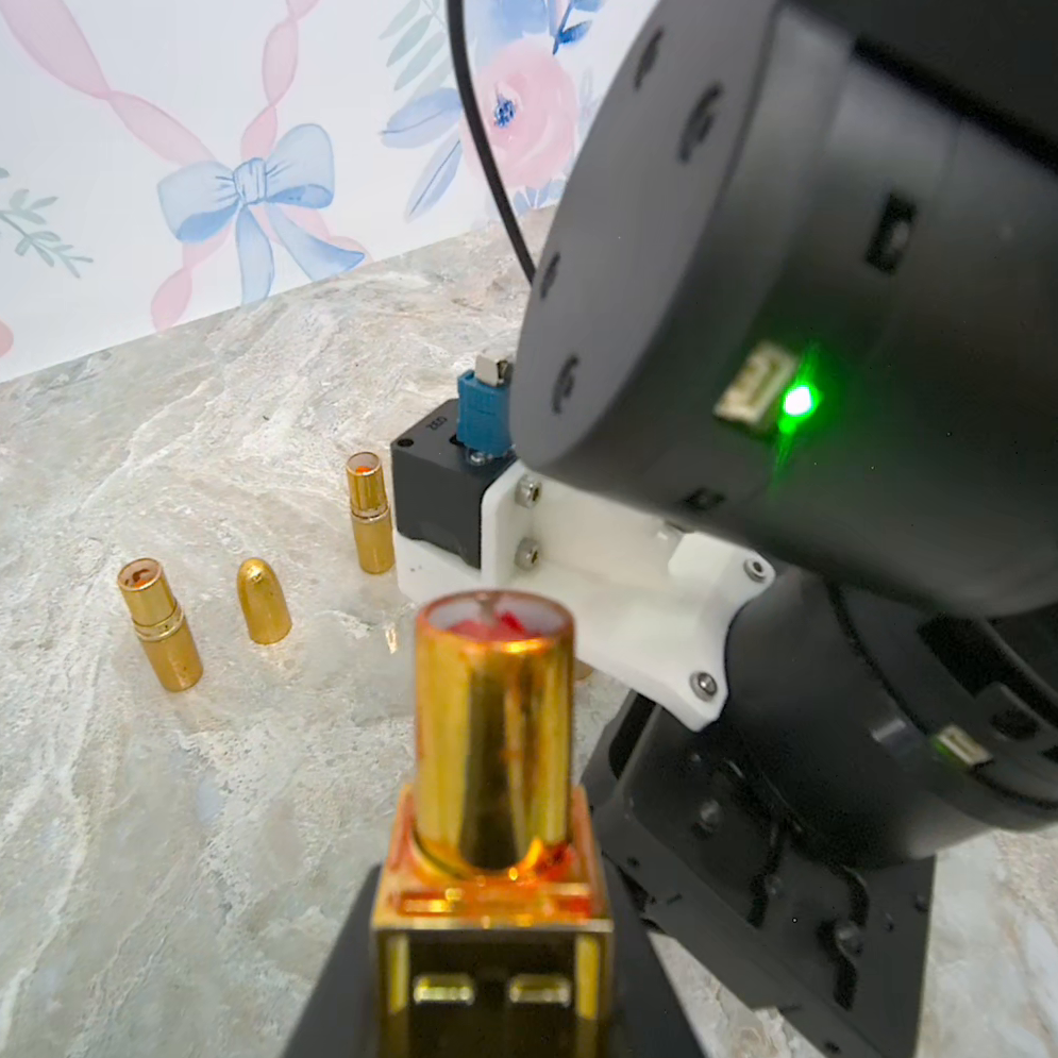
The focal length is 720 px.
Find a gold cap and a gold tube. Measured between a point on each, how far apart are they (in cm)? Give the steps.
Gold cap: at (263, 600), depth ≈ 31.3 cm
Gold tube: at (489, 640), depth ≈ 6.9 cm
Gap across the image ≈ 10.6 cm
Depth gap = 31.3 - 6.9 = 24.4 cm
Straight-line distance = √(gap across the image² + depth gap²) = √(10.6² + 24.4²) = 26.6 cm
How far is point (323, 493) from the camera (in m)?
0.40
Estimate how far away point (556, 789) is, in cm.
7.3
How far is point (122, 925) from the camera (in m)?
0.24
